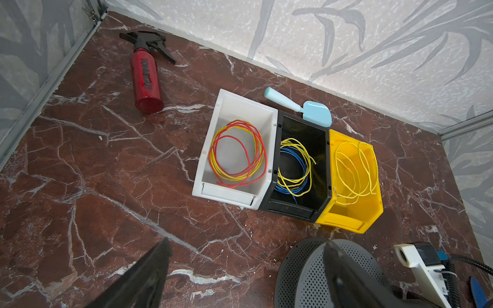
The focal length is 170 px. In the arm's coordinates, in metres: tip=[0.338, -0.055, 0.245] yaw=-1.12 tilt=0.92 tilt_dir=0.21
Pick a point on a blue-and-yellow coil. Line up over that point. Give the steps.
Blue-and-yellow coil: pixel (293, 168)
Where the gripper would land: (202, 240)
Gap right in the picture ≈ 0.193 m
Gap up in the picture ≈ 0.139 m
Picture right, in the arm's axes = (cos(yaw), sin(yaw)) = (cos(-1.12), sin(-1.12)) = (0.436, -0.900)
Picture up, in the arm's axes = (-sin(yaw), cos(yaw)) = (0.900, 0.436)
Move = gap right × picture right + gap up × picture up = 0.193 × (0.436, -0.900) + 0.139 × (0.900, 0.436) = (0.209, -0.113) m
New position = tip + move = (0.338, -0.055) + (0.209, -0.113) = (0.547, -0.168) m
Distance to move = √(0.209² + (-0.113)²) = 0.238 m
Lined up to begin with (within 0.02 m)? 0.238 ≥ 0.02, so no
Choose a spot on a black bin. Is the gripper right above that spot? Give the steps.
Black bin: pixel (293, 208)
Where the gripper would land: (202, 240)
Gap right in the picture ≈ 0.159 m
Gap up in the picture ≈ 0.051 m
Picture right, in the arm's axes = (cos(yaw), sin(yaw)) = (cos(-1.12), sin(-1.12)) = (0.436, -0.900)
Picture up, in the arm's axes = (-sin(yaw), cos(yaw)) = (0.900, 0.436)
Move = gap right × picture right + gap up × picture up = 0.159 × (0.436, -0.900) + 0.051 × (0.900, 0.436) = (0.115, -0.121) m
New position = tip + move = (0.338, -0.055) + (0.115, -0.121) = (0.453, -0.176) m
Distance to move = √(0.115² + (-0.121)²) = 0.167 m
Lined up (within 0.02 m)? 0.167 ≥ 0.02, so no
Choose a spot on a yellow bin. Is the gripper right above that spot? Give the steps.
Yellow bin: pixel (352, 218)
Where the gripper would land: (202, 240)
Gap right in the picture ≈ 0.297 m
Gap up in the picture ≈ 0.036 m
Picture right, in the arm's axes = (cos(yaw), sin(yaw)) = (cos(-1.12), sin(-1.12)) = (0.436, -0.900)
Picture up, in the arm's axes = (-sin(yaw), cos(yaw)) = (0.900, 0.436)
Move = gap right × picture right + gap up × picture up = 0.297 × (0.436, -0.900) + 0.036 × (0.900, 0.436) = (0.162, -0.252) m
New position = tip + move = (0.338, -0.055) + (0.162, -0.252) = (0.500, -0.307) m
Distance to move = √(0.162² + (-0.252)²) = 0.300 m
Lined up (within 0.02 m)? 0.300 ≥ 0.02, so no
